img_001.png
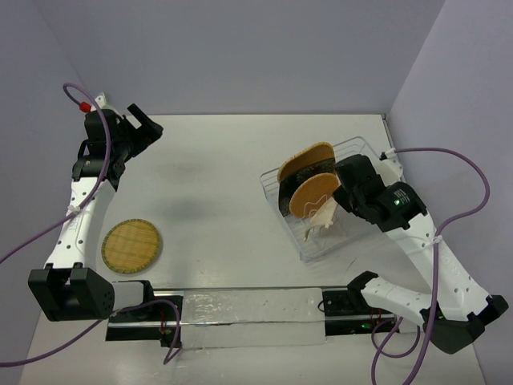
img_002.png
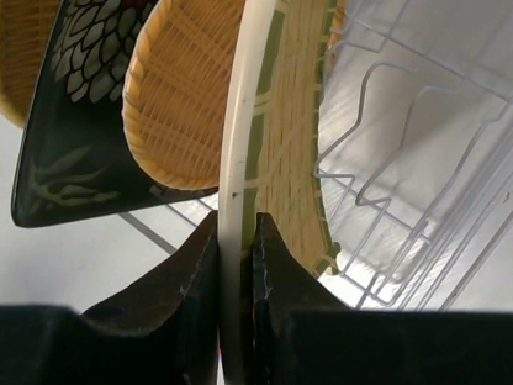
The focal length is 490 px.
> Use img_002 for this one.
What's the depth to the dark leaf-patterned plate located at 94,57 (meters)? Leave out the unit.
0.247
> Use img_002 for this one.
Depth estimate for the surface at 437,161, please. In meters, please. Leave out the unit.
0.354
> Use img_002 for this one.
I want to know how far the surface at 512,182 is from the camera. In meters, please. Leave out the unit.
0.336
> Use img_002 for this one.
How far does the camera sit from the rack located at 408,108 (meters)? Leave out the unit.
0.353
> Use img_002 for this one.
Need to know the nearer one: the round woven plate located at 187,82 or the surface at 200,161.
round woven plate located at 187,82
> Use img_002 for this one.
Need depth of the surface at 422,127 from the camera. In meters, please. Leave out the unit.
0.353
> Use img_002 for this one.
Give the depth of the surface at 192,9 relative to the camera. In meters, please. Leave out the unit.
0.239
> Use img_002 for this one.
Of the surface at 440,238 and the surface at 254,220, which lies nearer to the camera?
surface at 254,220
